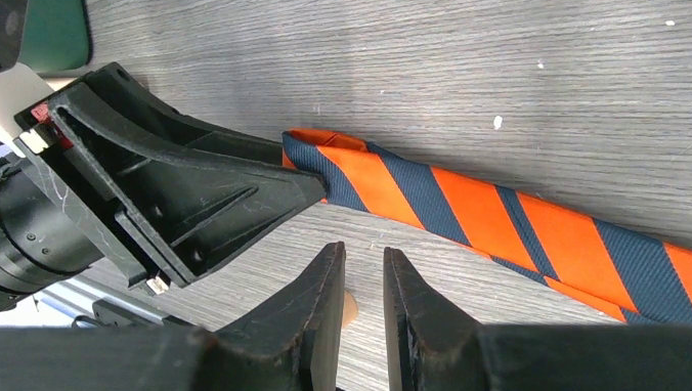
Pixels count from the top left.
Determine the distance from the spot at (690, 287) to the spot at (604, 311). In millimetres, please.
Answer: 35 mm
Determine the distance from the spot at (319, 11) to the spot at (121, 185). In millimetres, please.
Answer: 131 mm
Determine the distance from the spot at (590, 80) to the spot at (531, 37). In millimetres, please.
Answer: 29 mm
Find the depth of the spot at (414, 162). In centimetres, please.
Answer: I'd say 21.2 cm.
